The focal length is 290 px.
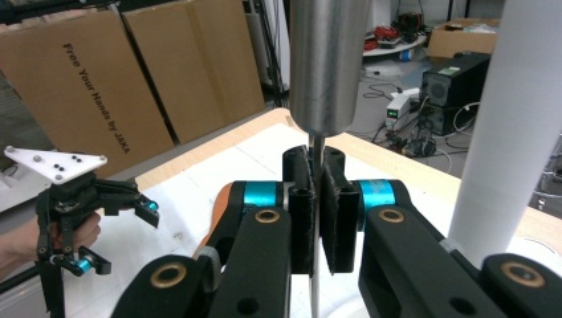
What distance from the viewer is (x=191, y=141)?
7.105 ft

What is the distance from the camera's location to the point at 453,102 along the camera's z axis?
1.569m

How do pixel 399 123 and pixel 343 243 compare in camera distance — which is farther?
pixel 399 123

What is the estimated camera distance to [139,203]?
0.404 meters

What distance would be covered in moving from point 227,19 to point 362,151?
1766 mm

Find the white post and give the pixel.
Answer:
[517, 133]

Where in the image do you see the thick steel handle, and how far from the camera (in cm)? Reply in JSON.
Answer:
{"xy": [328, 60], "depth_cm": 7.8}

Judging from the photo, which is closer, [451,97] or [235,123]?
[451,97]

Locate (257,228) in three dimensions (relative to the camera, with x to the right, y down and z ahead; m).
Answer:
(-0.005, 0.016, 0.064)

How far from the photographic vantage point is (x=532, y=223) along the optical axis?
383mm

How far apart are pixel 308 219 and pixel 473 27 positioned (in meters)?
3.030

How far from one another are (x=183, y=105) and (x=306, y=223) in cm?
211.0

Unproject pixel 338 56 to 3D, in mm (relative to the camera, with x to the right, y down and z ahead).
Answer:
(15, -27, 77)

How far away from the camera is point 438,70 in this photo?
1574 millimetres

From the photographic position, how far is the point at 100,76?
5.596 feet

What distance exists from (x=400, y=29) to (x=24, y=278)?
11.542 feet

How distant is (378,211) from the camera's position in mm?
70

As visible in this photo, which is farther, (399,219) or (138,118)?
(138,118)

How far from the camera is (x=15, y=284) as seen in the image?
1291mm
